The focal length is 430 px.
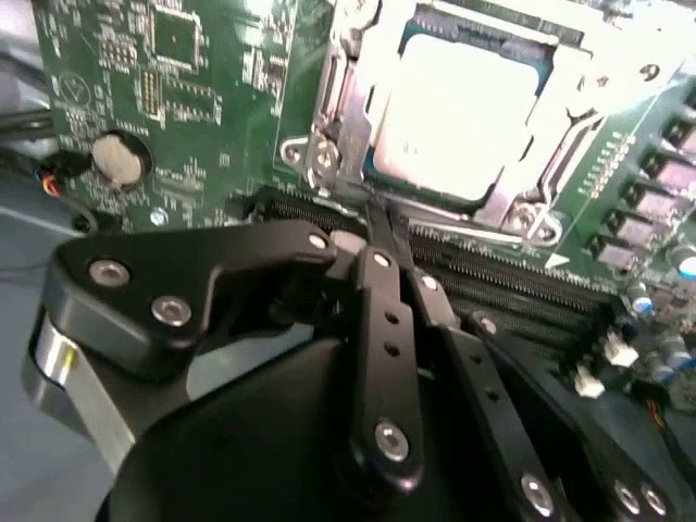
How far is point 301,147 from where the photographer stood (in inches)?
5.95

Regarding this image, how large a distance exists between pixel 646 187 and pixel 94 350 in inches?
5.99

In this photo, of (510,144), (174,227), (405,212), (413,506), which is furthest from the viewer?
(174,227)

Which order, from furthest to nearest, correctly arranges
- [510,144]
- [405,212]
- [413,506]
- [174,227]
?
[174,227] → [405,212] → [510,144] → [413,506]

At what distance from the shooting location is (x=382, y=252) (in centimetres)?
11.9

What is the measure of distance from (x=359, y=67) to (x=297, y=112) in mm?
28

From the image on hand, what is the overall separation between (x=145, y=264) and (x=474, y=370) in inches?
2.64

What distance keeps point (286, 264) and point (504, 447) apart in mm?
58

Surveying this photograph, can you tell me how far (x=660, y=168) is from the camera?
12.7cm

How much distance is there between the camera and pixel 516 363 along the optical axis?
104mm

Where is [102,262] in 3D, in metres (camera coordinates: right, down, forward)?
(-0.042, 0.001, 0.074)

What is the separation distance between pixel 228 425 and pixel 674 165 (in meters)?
0.139

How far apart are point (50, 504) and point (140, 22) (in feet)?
0.472

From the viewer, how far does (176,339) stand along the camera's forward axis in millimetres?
67

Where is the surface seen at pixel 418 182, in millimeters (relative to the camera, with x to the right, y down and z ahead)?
(24, -25, 142)

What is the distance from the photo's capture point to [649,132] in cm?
12.7

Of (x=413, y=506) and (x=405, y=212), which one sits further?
(x=405, y=212)

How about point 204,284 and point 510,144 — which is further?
point 510,144

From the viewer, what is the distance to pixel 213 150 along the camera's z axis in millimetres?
160

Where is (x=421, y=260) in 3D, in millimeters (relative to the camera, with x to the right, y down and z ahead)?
(29, 1, 166)

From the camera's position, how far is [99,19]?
140mm

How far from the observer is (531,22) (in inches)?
4.52

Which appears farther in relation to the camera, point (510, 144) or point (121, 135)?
point (121, 135)
